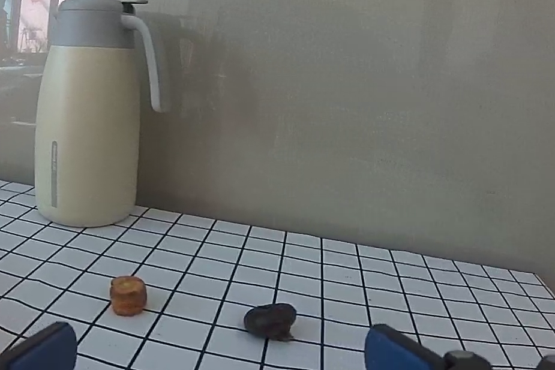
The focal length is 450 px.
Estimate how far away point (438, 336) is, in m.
0.38
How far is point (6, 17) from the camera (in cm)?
59.2
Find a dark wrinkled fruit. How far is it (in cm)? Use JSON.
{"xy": [268, 321], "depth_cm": 35.2}
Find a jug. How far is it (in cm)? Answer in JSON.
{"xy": [88, 105], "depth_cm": 47.2}
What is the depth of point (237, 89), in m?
0.56
